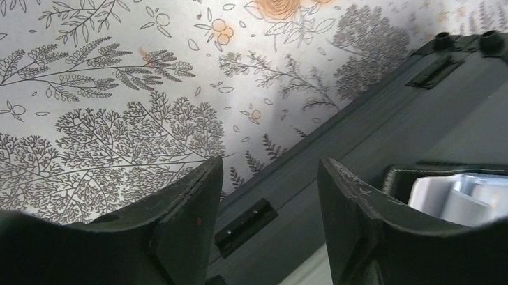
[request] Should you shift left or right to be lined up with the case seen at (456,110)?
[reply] Right
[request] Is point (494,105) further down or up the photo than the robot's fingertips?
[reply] Up
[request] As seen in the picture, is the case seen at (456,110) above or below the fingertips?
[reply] Above
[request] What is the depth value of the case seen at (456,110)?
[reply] 198 mm
